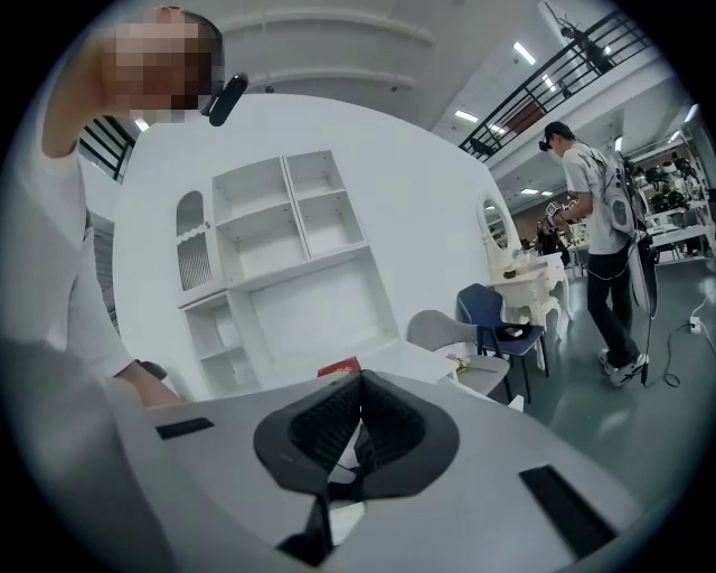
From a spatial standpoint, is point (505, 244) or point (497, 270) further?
point (505, 244)

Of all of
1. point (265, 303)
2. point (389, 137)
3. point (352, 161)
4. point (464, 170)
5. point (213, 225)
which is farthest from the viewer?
point (464, 170)

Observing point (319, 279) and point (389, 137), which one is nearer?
point (319, 279)

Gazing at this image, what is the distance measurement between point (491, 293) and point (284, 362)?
5.386ft

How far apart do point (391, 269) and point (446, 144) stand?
68.85 inches

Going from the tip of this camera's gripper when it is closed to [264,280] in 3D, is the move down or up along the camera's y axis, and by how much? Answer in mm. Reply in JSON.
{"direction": "up", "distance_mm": 88}

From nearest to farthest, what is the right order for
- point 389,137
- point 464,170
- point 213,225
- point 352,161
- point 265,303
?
1. point 213,225
2. point 265,303
3. point 352,161
4. point 389,137
5. point 464,170

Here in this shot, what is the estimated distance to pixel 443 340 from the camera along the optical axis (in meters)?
1.061

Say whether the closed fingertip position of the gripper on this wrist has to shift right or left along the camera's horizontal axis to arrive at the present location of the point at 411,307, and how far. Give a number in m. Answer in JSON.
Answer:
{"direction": "right", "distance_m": 0.356}

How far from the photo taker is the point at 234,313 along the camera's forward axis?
64.5cm

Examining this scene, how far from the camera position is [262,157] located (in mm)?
941

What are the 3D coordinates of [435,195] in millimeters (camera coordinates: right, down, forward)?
(660, -807, 1299)

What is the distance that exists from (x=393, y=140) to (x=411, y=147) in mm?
188

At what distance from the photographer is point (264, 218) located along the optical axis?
0.787 m

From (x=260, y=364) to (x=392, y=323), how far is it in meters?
0.707

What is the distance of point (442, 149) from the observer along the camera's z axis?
1433 millimetres

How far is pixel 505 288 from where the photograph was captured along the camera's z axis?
1.188 meters

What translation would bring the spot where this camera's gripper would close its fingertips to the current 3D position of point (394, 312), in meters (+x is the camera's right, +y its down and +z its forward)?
(0.178, 0.074, 0.724)

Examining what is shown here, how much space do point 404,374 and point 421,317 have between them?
642 mm

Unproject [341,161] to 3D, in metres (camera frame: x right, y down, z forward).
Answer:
(-0.140, -0.951, 1.099)

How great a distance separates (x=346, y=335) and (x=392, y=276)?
48.0 centimetres

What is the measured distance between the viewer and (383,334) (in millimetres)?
1005

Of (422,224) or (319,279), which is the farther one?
(422,224)

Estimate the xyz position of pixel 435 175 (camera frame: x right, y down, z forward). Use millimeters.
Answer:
(706, -1053, 1335)

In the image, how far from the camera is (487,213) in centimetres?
145.7

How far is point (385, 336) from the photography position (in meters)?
0.959

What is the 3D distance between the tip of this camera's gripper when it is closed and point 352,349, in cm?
87.0
